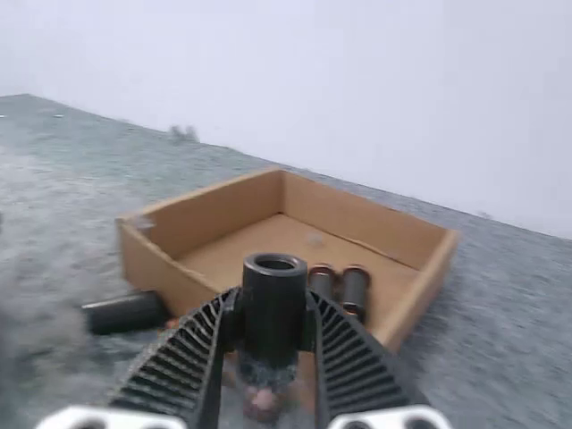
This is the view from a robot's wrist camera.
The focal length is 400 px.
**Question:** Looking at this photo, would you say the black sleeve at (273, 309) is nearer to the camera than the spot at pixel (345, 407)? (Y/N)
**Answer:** N

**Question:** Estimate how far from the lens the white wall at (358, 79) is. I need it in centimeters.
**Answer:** Depth: 40.9 centimeters.

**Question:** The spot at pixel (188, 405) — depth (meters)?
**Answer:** Roughly 0.078 meters from the viewpoint.

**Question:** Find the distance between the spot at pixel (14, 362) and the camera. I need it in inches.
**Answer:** Maybe 7.3 inches.

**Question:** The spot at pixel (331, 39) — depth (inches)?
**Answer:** Approximately 15.9 inches.

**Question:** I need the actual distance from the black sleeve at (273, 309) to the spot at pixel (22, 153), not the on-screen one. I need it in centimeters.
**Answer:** I'd say 41.2 centimeters.

